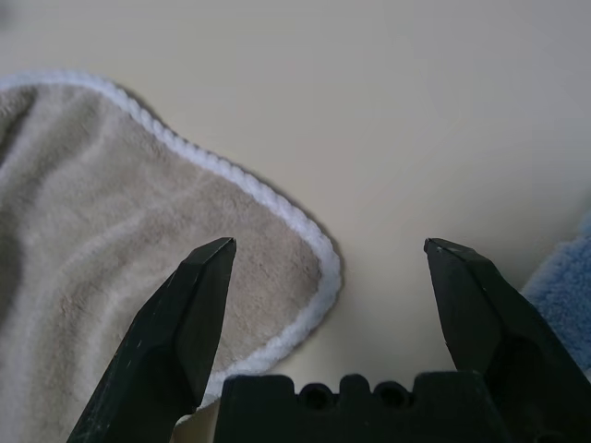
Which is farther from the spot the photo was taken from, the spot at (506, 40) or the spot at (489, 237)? the spot at (506, 40)
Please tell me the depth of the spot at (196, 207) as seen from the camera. ~8.2 in
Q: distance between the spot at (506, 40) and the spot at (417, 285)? ~5.8 in
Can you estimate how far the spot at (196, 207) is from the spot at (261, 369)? ~3.8 in
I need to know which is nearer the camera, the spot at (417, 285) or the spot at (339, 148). the spot at (417, 285)
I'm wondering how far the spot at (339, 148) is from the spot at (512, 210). ~3.7 in
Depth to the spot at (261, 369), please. ~7.0 in
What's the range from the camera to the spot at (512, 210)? ~6.9 in
